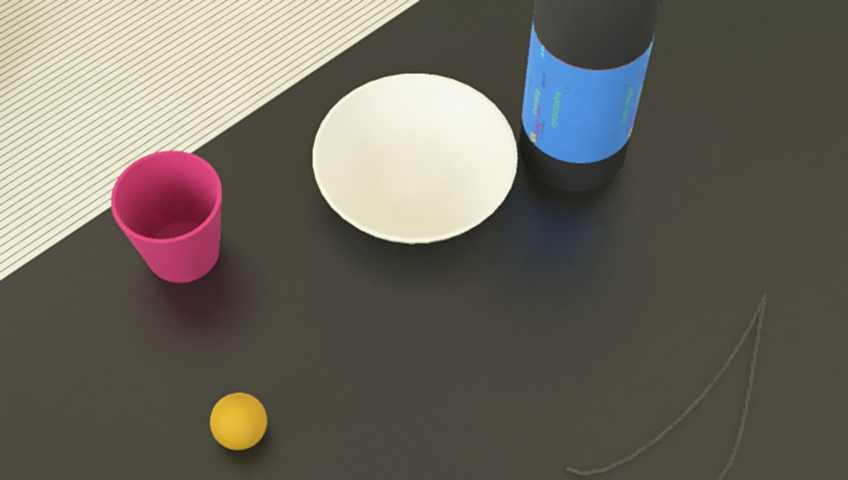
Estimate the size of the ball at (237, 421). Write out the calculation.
Physical span ≈ 3.9 cm
Edge pixels: (218, 441), (258, 401)
Span in pixels = √((258 - 218)² + (441 - 401)²) = 57 px
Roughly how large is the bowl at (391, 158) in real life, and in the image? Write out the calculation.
Physical span ≈ 15.9 cm
Edge pixels: (313, 158), (516, 158)
Span in pixels = 516 - 313 = 203 px
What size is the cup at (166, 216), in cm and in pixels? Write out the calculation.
Physical span ≈ 9.8 cm
Edge pixels: (166, 151), (166, 279)
Span in pixels = 279 - 151 = 128 px
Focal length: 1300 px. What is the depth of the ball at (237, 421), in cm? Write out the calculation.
Distance = focal length · physical span / span in pixels = 1300 · 3.9 / 57 = 88.9 cm
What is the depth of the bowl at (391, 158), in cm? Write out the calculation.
Distance = focal length · physical span / span in pixels = 1300 · 15.9 / 203 = 101.8 cm
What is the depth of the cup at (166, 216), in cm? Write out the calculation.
Distance = focal length · physical span / span in pixels = 1300 · 9.8 / 128 = 99.5 cm
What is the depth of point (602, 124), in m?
0.974
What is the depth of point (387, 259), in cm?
101.6
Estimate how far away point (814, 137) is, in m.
1.077
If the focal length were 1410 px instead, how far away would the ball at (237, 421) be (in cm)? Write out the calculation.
Distance = focal length · physical span / span in pixels = 1410 · 3.9 / 57 = 96.5 cm
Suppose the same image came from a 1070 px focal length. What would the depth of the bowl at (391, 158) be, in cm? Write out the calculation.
Distance = focal length · physical span / span in pixels = 1070 · 15.9 / 203 = 83.8 cm
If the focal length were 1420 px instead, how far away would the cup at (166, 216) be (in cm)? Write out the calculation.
Distance = focal length · physical span / span in pixels = 1420 · 9.8 / 128 = 108.7 cm
